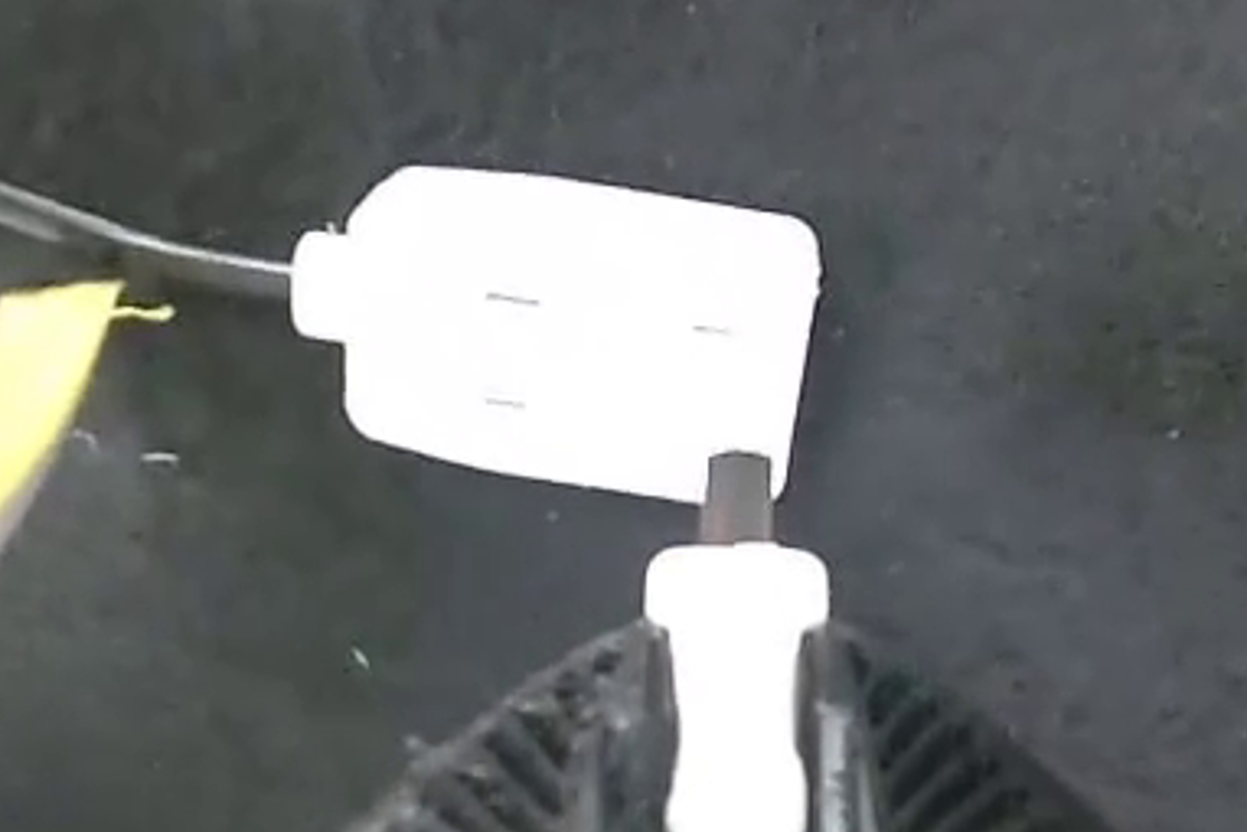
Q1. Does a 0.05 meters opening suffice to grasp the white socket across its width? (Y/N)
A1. Y

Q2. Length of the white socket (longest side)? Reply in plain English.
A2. Around 0.057 meters long.

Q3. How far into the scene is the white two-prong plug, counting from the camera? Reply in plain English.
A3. About 0.125 meters.

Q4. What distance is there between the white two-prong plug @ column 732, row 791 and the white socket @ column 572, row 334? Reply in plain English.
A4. Estimated: 0.057 meters.

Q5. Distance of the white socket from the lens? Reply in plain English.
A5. 0.158 meters or so.

